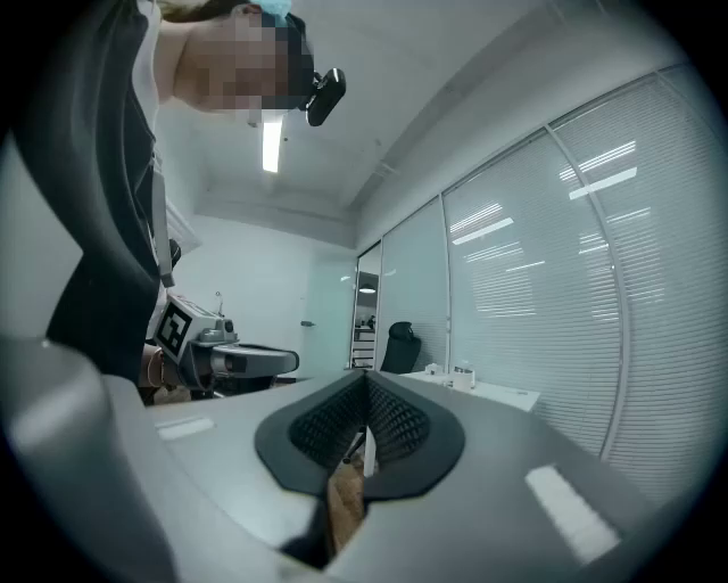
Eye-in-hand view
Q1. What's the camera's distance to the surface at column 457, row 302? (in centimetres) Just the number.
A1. 123.1

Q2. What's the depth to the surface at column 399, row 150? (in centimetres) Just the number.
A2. 204.9

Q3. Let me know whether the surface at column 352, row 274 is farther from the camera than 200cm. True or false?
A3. true

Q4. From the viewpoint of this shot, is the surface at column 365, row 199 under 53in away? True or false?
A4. false

